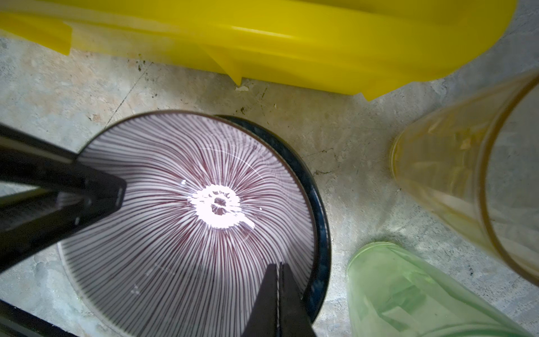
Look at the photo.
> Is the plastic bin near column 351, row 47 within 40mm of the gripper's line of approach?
no
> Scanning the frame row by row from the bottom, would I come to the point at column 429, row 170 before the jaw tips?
No.
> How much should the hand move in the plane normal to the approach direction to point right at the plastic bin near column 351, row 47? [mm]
It's 25mm right and 92mm up.
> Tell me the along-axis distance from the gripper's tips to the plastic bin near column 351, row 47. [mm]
Around 9mm forward.
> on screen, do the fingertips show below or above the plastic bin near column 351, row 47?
The fingertips appear below the plastic bin near column 351, row 47 in the shot.
